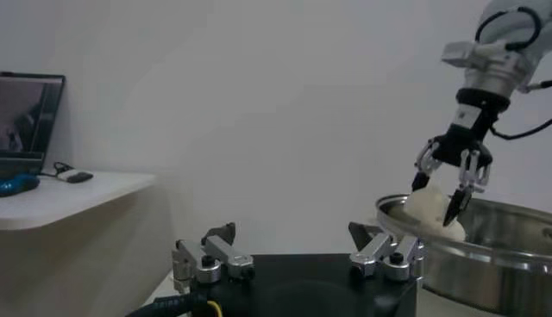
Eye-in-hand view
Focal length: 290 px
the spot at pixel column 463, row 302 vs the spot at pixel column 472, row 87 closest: The spot at pixel column 463, row 302
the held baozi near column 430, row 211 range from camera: 17.1 inches
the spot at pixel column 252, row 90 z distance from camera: 27.9 inches
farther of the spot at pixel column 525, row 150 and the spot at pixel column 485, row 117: The spot at pixel column 525, row 150
